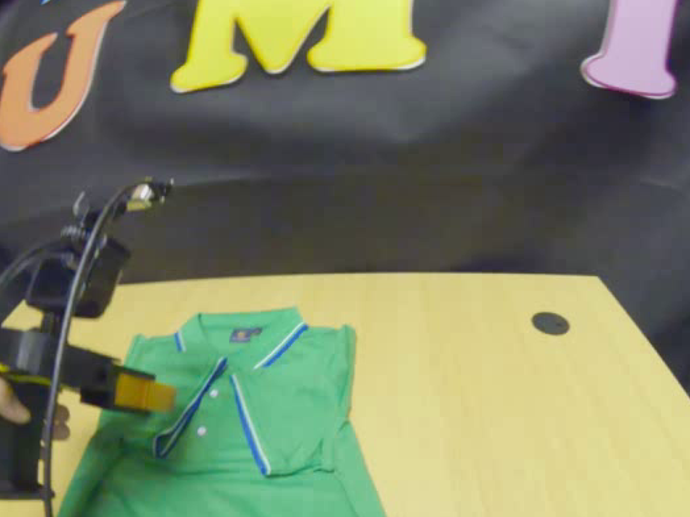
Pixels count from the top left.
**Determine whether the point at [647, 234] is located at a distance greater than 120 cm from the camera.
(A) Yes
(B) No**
(B)

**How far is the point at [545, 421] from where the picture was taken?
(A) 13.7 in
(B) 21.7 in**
(A)

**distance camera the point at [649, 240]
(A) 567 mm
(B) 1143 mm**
(A)

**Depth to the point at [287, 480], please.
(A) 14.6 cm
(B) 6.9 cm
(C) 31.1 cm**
(C)

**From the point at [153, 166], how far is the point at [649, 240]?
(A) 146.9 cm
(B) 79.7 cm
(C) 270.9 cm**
(B)

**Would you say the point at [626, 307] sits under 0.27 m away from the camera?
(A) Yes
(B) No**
(B)

